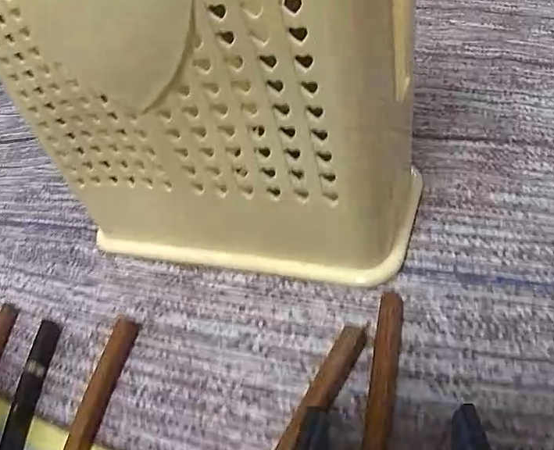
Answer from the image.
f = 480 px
Compute the depth of the surface at column 201, row 5 in camera coordinates. Use cm. No need to be exact. Tell me briefly.
Roughly 10 centimeters.

Tell me which of the surface at column 381, row 167 and the surface at column 150, row 246 sits nearer to the lens. Answer in a sentence.
That's the surface at column 381, row 167.

Find the distance between the surface at column 512, row 55 and the camera. Use cm. No need to be exact. Tell me briefly.
About 24 centimeters.

I'd like the distance from the camera to the surface at column 16, row 83. Use cm. No need to be exact. Tell me briefly.
Close to 14 centimeters.

How far into the scene is the surface at column 542, row 71, counting from the camera? Use cm. No need to be exact. Answer in a sentence.
It's roughly 23 centimeters from the lens.

What's the distance between the surface at column 150, row 246 and the surface at column 512, row 55? Use cm. No need to be exact. Tell me briefly.
About 22 centimeters.

